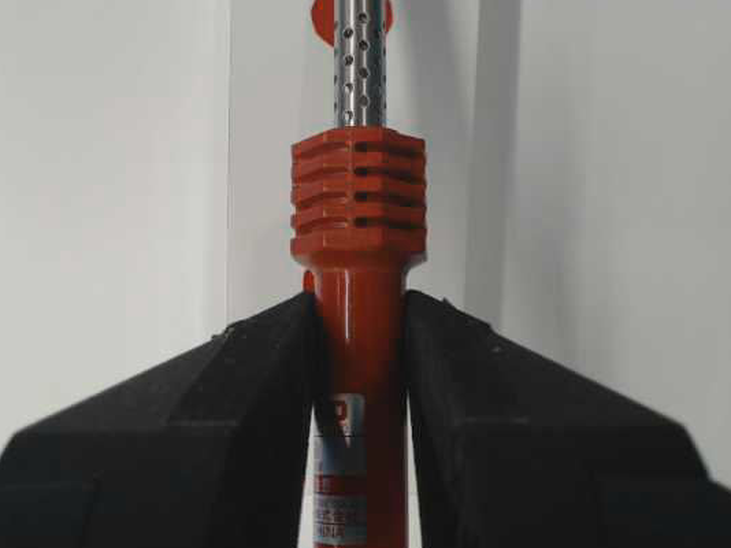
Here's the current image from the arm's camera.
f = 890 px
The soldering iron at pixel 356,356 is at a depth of 14.8 centimeters.
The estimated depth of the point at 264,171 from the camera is 21.7 centimeters.
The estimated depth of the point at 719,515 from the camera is 7.2 centimeters.
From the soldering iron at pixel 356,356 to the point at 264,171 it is 8.2 centimeters.
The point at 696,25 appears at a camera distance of 22.1 centimeters.
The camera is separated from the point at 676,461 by 7.8 centimeters.
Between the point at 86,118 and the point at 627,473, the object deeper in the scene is the point at 86,118.
